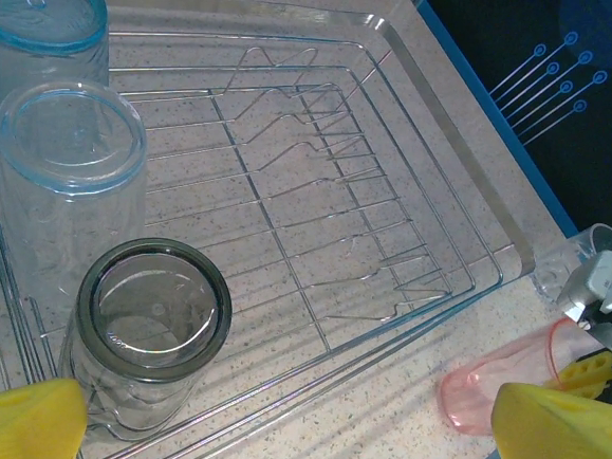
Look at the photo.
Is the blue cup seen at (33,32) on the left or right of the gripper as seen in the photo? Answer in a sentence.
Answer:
With the gripper as reference, the blue cup seen at (33,32) sits to the left.
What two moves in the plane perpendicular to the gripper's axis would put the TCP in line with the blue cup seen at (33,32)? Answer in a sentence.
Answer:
The sideways and vertical offset from the gripper's axis to the blue cup seen at (33,32) is 121 millimetres left and 78 millimetres up.
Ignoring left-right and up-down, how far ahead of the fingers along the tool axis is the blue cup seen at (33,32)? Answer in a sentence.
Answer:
Along the gripper's pointing direction, the blue cup seen at (33,32) lies ahead of the fingertips by 148 millimetres.
